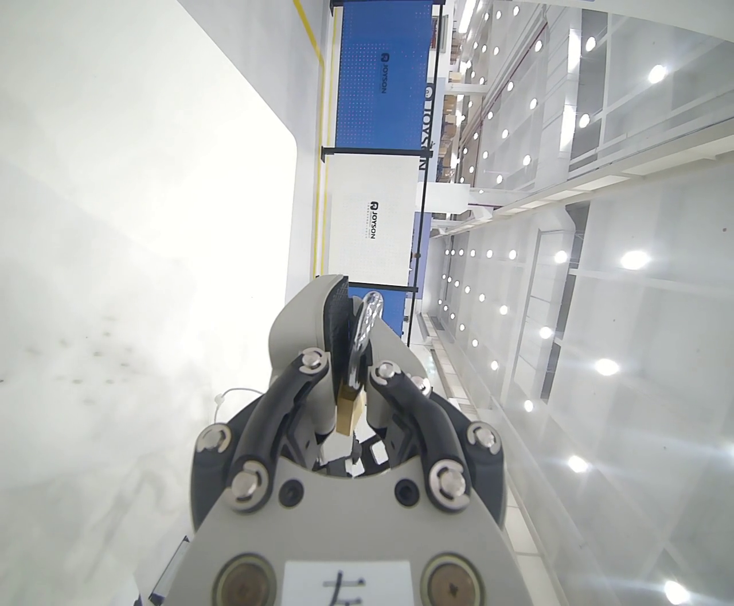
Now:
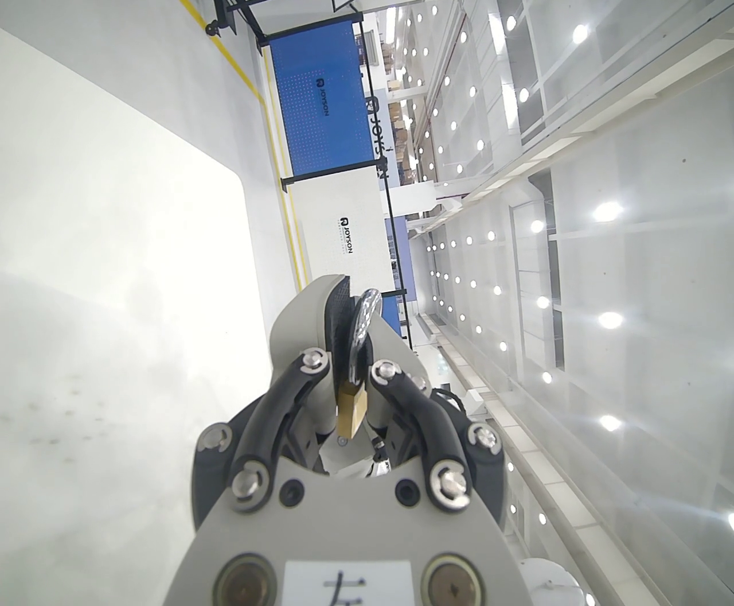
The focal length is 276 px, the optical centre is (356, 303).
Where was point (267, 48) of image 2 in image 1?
[340, 9]
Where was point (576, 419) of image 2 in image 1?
[545, 452]
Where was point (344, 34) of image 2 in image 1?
[422, 13]
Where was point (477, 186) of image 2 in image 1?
[513, 201]
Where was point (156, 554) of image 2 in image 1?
[147, 502]
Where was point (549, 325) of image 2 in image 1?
[545, 356]
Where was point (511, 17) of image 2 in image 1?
[592, 38]
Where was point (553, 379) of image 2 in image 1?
[534, 408]
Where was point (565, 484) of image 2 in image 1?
[517, 509]
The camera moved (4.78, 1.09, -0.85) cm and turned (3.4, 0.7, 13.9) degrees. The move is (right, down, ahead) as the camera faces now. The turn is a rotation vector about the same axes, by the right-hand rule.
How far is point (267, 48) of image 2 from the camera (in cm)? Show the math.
Same point in image 1: (340, 9)
Lens distortion: too large to triangulate
Depth ≈ 270.6 cm
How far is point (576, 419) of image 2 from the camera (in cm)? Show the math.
Same point in image 1: (545, 452)
Lens distortion: too large to triangulate
Depth ≈ 630.4 cm
